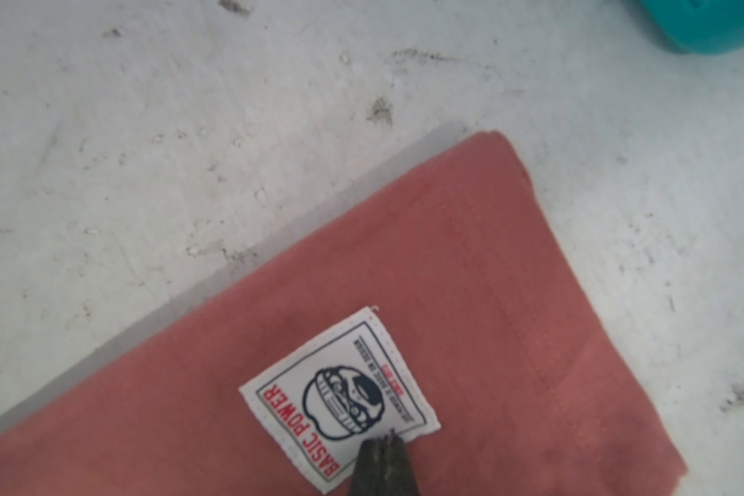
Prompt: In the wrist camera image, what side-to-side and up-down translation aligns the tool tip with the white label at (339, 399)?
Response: left: 1.2 centimetres, up: 1.9 centimetres

